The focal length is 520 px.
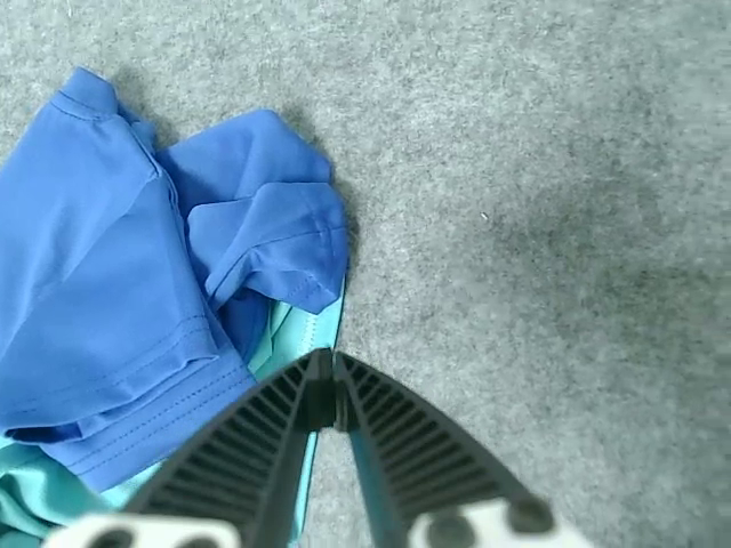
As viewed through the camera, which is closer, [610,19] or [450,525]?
[450,525]

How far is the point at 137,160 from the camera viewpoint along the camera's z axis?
0.19 m

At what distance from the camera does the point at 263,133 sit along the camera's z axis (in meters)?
0.18

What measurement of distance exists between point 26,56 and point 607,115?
240 millimetres

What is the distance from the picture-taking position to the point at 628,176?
0.17m

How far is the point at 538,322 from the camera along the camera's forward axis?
0.18 meters

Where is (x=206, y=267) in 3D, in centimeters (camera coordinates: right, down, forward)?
(-4.8, -0.1, 16.4)

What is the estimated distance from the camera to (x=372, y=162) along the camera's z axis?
189 mm

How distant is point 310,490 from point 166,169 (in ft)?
0.43

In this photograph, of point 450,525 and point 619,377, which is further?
point 619,377

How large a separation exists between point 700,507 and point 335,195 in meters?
0.16

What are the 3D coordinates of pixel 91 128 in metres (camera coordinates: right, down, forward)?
(-0.101, -0.054, 0.199)

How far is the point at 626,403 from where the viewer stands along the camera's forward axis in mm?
170

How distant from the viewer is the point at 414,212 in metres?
0.18

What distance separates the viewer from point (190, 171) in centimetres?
18.7

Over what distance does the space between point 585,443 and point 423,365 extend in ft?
0.19

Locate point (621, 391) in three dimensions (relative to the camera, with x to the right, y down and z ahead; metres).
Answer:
(0.087, 0.040, 0.170)

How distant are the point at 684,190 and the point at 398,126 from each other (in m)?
0.10

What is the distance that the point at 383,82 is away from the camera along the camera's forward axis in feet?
0.63

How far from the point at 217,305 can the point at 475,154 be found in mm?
102

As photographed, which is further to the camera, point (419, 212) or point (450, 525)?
point (419, 212)
